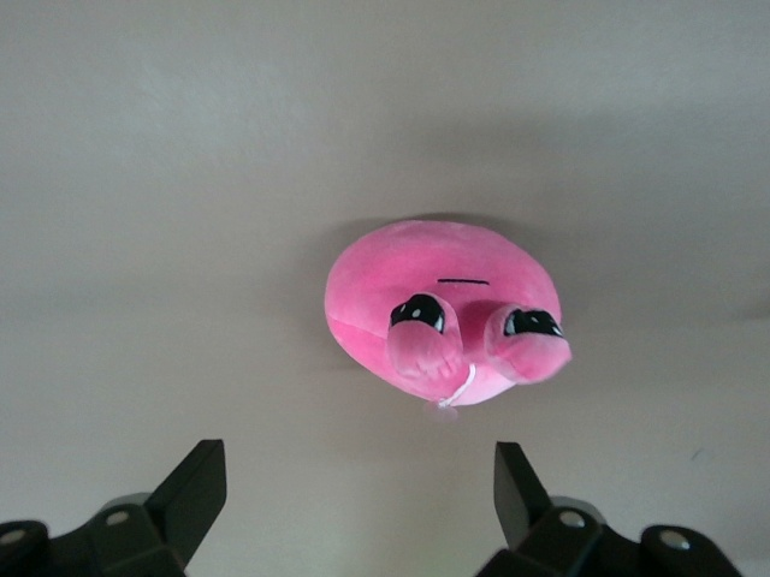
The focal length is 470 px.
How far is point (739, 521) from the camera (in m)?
0.576
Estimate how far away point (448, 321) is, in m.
0.282
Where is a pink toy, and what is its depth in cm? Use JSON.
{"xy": [442, 314], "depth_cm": 28.4}
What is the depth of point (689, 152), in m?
0.417
